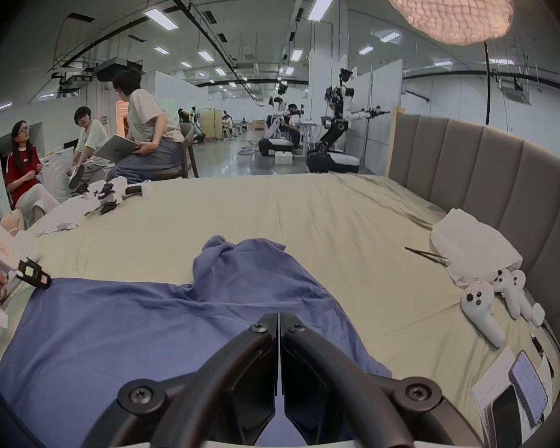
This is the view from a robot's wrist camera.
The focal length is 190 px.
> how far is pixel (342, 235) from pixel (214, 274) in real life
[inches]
roughly 11 inches
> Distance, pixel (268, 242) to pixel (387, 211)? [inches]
roughly 16 inches
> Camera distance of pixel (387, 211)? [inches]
roughly 21 inches
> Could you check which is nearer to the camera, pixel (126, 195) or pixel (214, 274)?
pixel (214, 274)
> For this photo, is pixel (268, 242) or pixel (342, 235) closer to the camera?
pixel (268, 242)
